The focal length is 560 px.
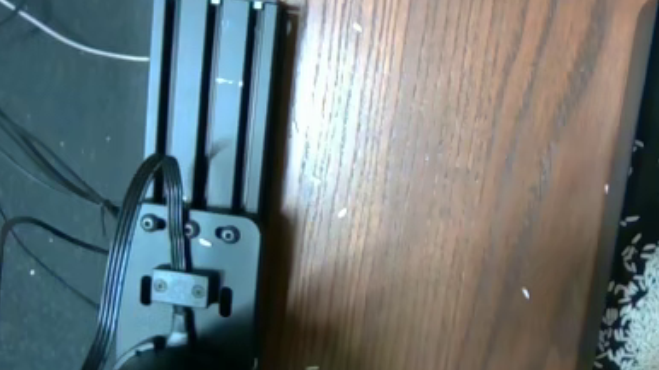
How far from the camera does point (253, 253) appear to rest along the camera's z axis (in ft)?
0.91

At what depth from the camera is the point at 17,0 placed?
85.6 cm

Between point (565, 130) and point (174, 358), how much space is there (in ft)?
0.75

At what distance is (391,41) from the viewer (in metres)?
0.28

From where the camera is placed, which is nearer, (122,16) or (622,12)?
(622,12)

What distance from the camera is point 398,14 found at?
0.28 m

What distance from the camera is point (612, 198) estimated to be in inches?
10.60

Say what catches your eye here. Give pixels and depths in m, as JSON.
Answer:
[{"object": "black tray", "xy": [649, 164], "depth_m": 0.264}]

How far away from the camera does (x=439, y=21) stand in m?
0.28

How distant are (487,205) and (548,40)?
0.293 feet

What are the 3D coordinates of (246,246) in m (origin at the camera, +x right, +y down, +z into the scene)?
(-0.039, 0.030, 0.276)

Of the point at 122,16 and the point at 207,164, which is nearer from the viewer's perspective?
the point at 207,164

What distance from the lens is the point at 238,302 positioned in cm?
28.1

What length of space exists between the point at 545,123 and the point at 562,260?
7.4 cm

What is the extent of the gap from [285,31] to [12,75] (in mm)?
722

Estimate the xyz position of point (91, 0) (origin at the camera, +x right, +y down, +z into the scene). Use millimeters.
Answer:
(-325, -254, 840)

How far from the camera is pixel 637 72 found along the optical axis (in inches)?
9.88

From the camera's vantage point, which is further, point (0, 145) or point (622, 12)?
point (0, 145)
